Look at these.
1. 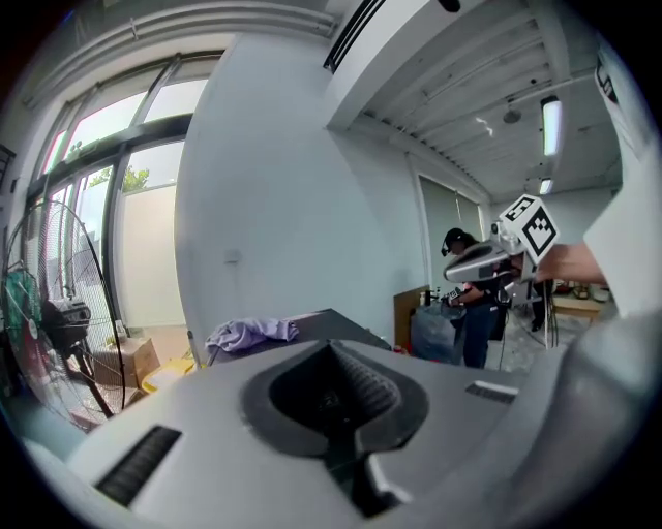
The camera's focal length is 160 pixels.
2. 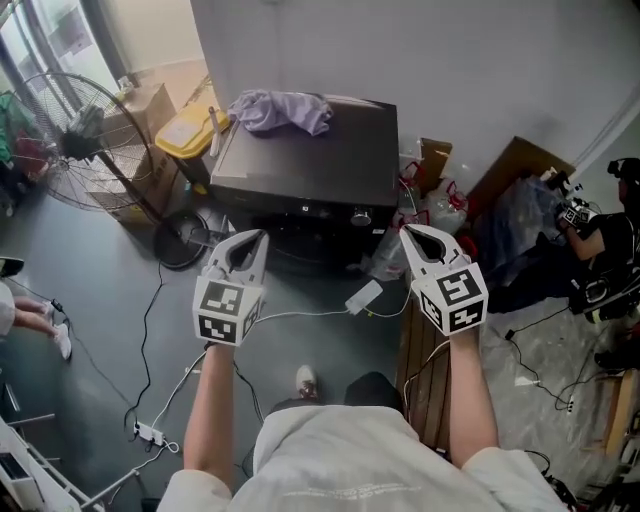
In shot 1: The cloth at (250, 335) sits 0.56 m from the camera.
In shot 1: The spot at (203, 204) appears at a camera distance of 0.82 m.
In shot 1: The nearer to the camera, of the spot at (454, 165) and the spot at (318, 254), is the spot at (318, 254).
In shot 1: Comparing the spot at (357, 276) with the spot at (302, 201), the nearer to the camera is the spot at (302, 201).
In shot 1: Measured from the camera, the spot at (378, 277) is 1.39 m away.
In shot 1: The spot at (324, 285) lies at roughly 1.17 m from the camera.
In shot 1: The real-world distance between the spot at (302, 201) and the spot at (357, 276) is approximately 0.74 m.
